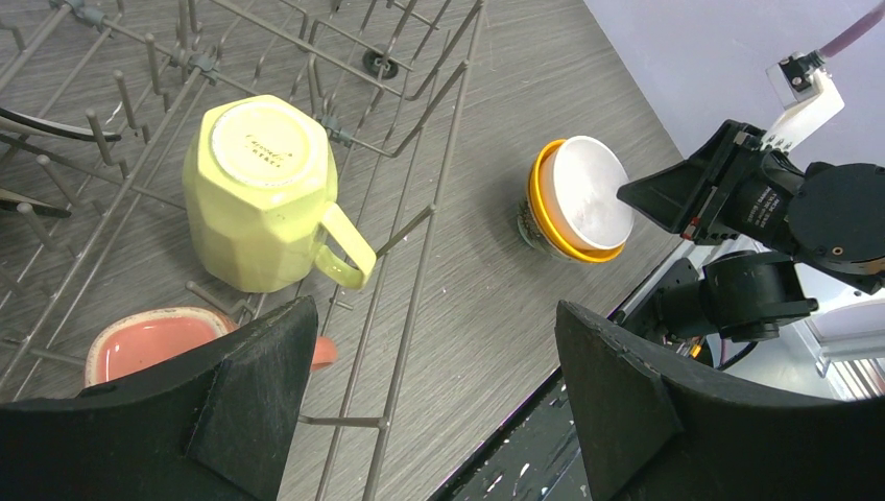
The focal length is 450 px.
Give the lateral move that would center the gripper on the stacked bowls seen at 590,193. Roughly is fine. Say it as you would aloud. One hundred forty-two millimetres to the right.
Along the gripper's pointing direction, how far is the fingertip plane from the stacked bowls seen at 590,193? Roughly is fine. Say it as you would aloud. Two hundred thirty-one millimetres.
